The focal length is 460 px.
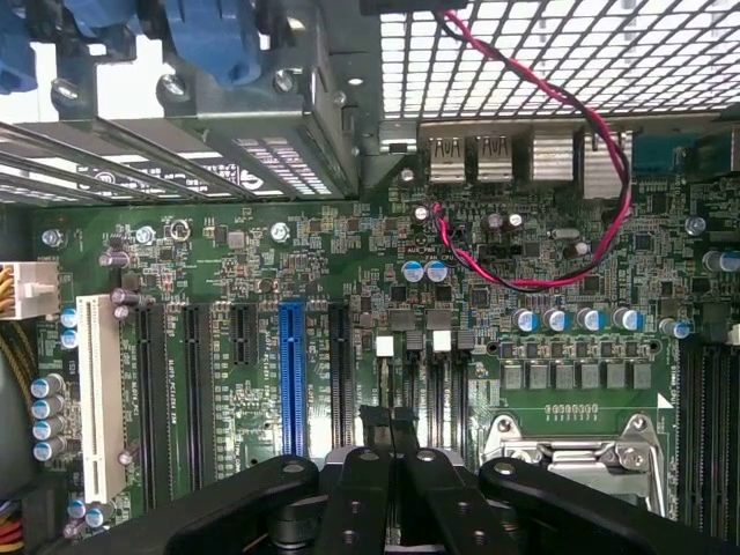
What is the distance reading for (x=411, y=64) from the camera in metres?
0.109

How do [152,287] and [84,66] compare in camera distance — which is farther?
[152,287]

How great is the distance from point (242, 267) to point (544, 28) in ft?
0.470

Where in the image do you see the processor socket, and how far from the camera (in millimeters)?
(567,444), 187 millimeters

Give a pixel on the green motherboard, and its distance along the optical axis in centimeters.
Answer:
[348, 290], 19.3 centimeters

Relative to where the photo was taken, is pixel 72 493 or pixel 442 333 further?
pixel 72 493

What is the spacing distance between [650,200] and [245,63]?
0.176 meters

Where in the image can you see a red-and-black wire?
(613,152)

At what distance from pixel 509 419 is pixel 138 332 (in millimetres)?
160

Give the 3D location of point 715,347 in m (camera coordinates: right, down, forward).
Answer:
(0.140, 0.026, 0.182)

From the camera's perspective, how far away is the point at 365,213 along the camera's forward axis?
191mm

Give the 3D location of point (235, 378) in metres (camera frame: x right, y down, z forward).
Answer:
(-0.058, 0.041, 0.196)

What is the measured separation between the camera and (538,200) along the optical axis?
0.188m

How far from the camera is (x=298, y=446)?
0.191m

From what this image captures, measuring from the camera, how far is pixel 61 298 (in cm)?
19.7

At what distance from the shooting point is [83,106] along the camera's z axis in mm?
85

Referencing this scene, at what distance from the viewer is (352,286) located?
0.632 ft

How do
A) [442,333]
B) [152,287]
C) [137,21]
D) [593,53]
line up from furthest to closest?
[152,287] > [442,333] > [593,53] > [137,21]

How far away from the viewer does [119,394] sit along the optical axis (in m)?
0.195

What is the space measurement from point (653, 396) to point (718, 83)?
4.83 inches
